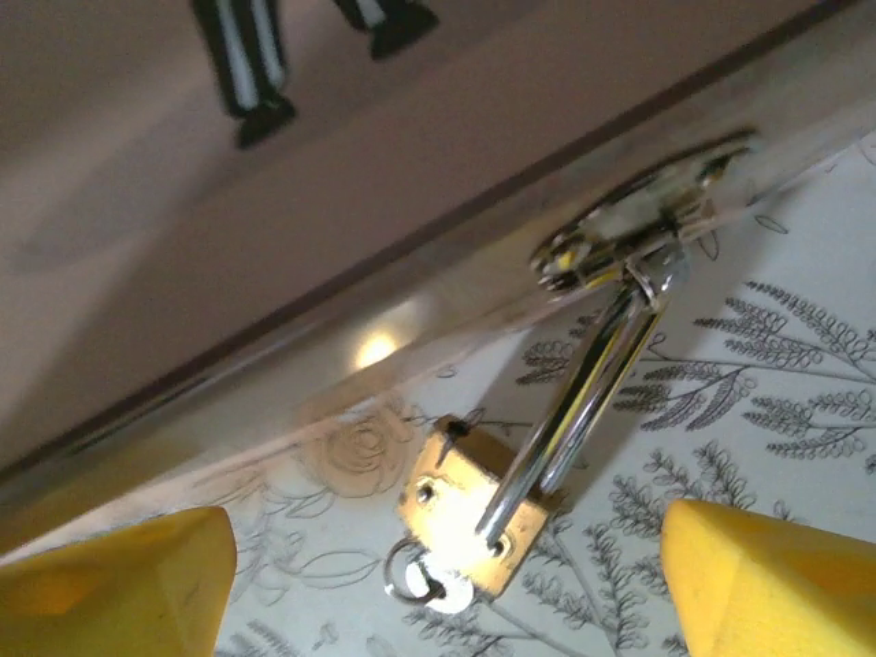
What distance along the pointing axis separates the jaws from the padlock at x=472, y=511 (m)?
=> Approx. 0.011 metres.
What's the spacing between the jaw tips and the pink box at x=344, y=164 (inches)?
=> Approx. 2.7 inches.
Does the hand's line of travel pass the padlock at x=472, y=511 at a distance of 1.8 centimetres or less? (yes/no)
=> Yes.
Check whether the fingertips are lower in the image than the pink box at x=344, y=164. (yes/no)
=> Yes.
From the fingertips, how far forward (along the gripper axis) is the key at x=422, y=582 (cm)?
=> Approx. 1.8 centimetres.
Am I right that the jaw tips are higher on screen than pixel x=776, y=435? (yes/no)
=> No.
